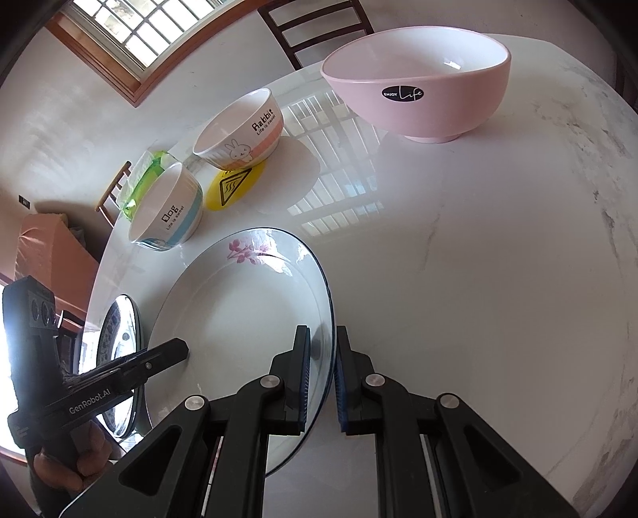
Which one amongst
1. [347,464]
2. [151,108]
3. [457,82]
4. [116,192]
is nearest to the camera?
[457,82]

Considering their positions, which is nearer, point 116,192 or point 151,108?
point 151,108

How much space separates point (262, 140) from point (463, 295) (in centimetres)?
22.8

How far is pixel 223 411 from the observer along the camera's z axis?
0.067 m

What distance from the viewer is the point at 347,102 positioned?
0.492 ft

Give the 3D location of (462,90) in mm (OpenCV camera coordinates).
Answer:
(79, -98, 88)

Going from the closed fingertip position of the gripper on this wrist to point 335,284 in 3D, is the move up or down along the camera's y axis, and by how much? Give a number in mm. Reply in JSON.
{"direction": "up", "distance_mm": 28}

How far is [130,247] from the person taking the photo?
38.7 cm

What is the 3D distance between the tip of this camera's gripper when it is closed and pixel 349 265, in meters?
0.055

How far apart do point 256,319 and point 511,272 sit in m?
0.166

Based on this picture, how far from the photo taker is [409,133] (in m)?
0.144

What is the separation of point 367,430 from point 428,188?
6.20 inches

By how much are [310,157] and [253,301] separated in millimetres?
152

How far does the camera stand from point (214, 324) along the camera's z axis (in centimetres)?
17.5

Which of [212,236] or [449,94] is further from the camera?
[212,236]

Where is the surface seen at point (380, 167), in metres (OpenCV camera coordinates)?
(0.051, -0.085, 0.184)

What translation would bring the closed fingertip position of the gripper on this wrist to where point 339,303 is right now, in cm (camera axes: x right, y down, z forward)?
(1.3, -1.6, 2.5)

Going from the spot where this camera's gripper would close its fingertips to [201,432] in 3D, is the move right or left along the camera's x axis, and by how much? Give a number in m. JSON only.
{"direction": "left", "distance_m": 0.036}

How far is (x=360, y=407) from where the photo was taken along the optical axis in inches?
2.74

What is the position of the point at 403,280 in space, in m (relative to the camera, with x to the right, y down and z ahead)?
(0.051, 0.006, 0.141)

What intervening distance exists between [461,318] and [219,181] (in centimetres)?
31.1

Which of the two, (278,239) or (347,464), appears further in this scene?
(278,239)

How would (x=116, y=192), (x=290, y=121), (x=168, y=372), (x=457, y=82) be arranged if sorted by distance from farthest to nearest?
(x=116, y=192)
(x=290, y=121)
(x=168, y=372)
(x=457, y=82)

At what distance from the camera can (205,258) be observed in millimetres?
187

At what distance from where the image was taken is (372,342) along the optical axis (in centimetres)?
13.5

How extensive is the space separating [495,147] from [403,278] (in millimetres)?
141

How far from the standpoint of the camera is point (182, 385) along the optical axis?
159 mm
